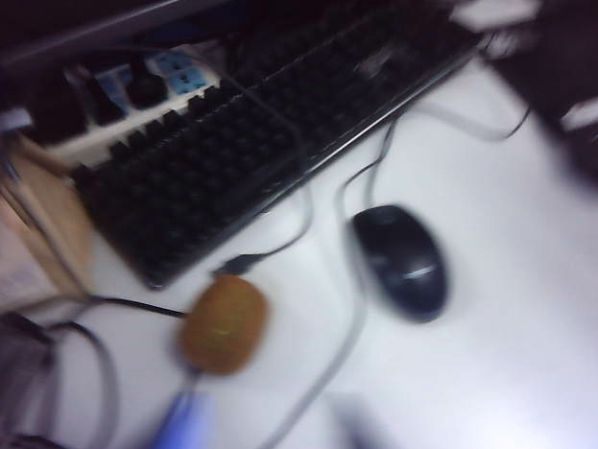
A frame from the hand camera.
Is it the case that the brown-golden fuzzy oval kiwi located at (224, 324) lies farther from the camera than the surface at (346, 42)? Return a boolean.

false

From this vantage point, how far off is the surface at (350, 128) in mm?

418 millimetres

Check if the surface at (157, 286) is closer to camera than the surface at (370, 55). Return a boolean.

true

Taking depth into account, what's the distance between the surface at (21, 409) and the brown-golden fuzzy oval kiwi located at (224, 324) in mm?

169 millimetres

Of the two, the surface at (568, 177) and the surface at (371, 424), which is closest to the camera?

the surface at (371, 424)

Say the depth of the surface at (21, 409). (in mm)

326 millimetres

Estimate how far the surface at (346, 42) lies from the surface at (568, 177) in the physical scene. (in mm)

258 millimetres

I want to know how far the surface at (371, 424) is from the surface at (157, 286). (in mm)

197 millimetres

